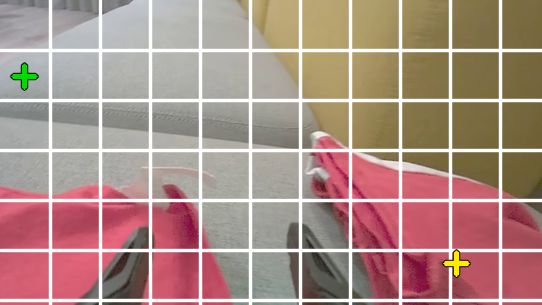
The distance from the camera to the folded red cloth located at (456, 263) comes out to 15.9 cm.
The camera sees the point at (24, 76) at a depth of 45.1 cm.
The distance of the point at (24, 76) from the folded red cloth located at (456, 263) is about 55.4 cm.
